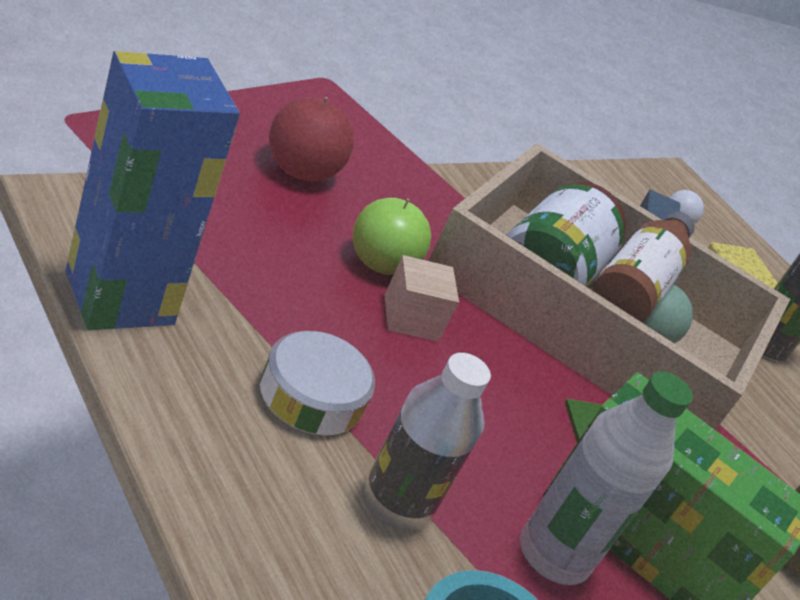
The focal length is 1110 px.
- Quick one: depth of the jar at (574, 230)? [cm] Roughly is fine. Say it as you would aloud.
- one hundred two centimetres
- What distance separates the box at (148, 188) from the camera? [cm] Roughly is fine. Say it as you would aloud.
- seventy-seven centimetres
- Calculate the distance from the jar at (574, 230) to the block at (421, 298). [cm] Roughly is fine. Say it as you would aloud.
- seventeen centimetres
